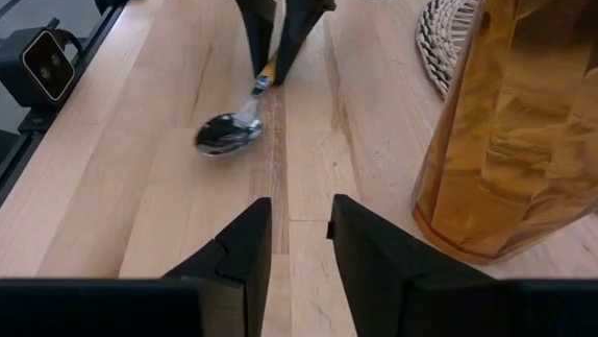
Input: you're the gripper. is the amber cup near (506, 186) less than 0.06 m from your fingertips? Return a boolean.
Output: False
